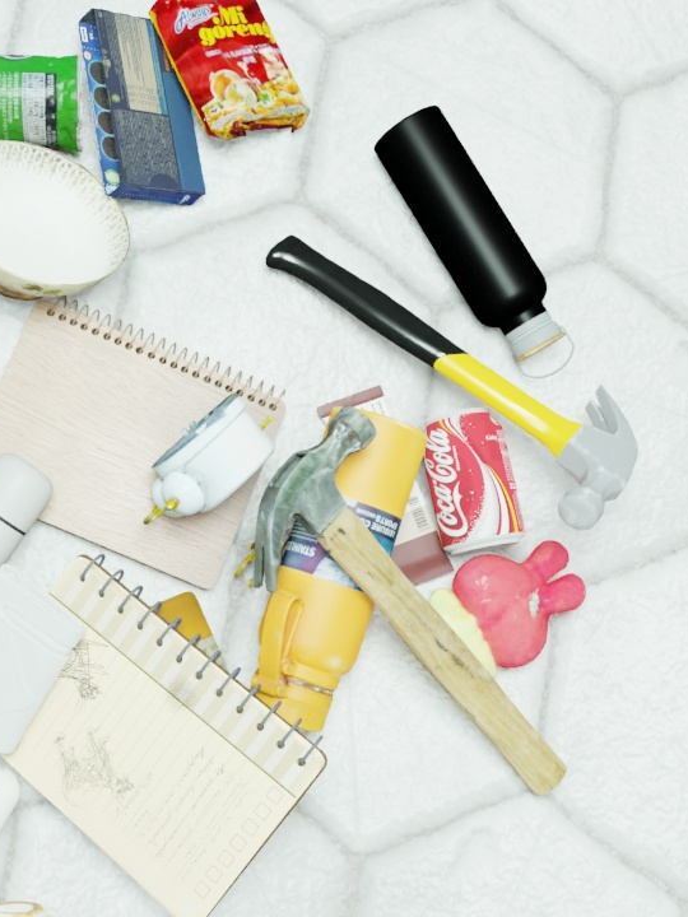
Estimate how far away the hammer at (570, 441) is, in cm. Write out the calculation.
Edge pixels: (288, 236), (603, 510)
True size across the view ≈ 31.8 cm
Apparent size = √((603 - 288)² + (510 - 236)²) = 417 px
Focal length ≈ 1170 px
Distance = focal length × true size / apparent size = 1170 × 31.8 / 417 = 89.2 cm
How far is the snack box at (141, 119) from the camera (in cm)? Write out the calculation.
Edge pixels: (124, 13), (157, 202)
True size across the view ≈ 15.1 cm
Apparent size = √((157 - 124)² + (202 - 13)²) = 192 px
Distance = focal length × true size / apparent size = 1170 × 15.1 / 192 = 92.0 cm
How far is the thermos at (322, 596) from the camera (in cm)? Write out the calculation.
Edge pixels: (381, 414), (283, 717)
True size across the view ≈ 23.5 cm
Apparent size = √((381 - 283)² + (717 - 414)²) = 318 px
Distance = focal length × true size / apparent size = 1170 × 23.5 / 318 = 86.5 cm
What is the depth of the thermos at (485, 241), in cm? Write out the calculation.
Edge pixels: (400, 121), (555, 372)
True size across the view ≈ 23.6 cm
Apparent size = √((555 - 400)² + (372 - 121)²) = 295 px
Distance = focal length × true size / apparent size = 1170 × 23.6 / 295 = 93.6 cm
